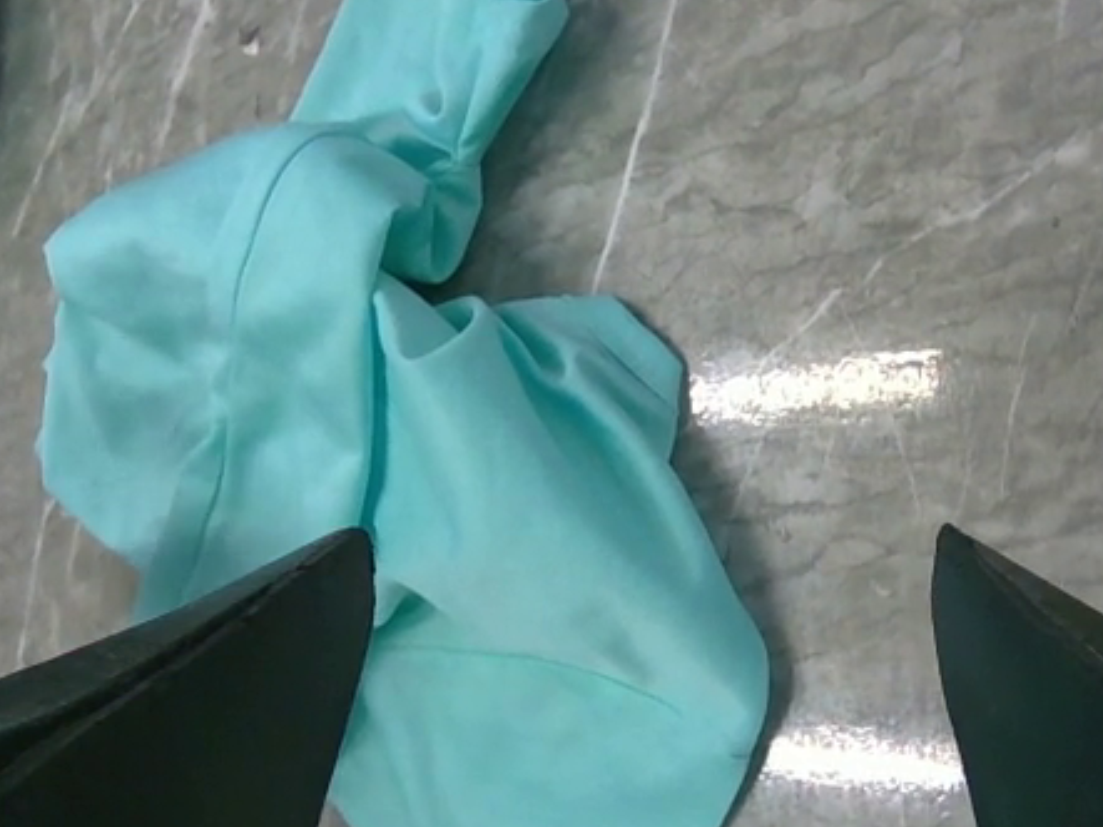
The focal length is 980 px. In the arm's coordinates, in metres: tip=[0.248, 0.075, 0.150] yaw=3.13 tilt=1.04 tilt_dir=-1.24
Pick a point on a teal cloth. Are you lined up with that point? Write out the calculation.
Teal cloth: at (255, 387)
Where the gripper would land if it went straight down: (924, 529)
Gap right in the image ≈ -0.222 m
Gap up in the image ≈ 0.047 m
Image right, in the arm's axes = (cos(yaw), sin(yaw)) = (cos(3.13), sin(3.13)) = (-1.000, 0.012)
Image up, in the arm's axes = (-sin(yaw), cos(yaw)) = (-0.012, -1.000)
Move = gap right · image right + gap up · image up = -0.222 · (-1.000, 0.012) + 0.047 · (-0.012, -1.000) = (0.221, -0.050) m
Target = tip + move = (0.248, 0.075) + (0.221, -0.050) = (0.469, 0.025) m
Length of the move = √(0.221² + (-0.050)²) = 0.227 m
Lined up (within 0.02 m)? 0.227 ≥ 0.02, so no
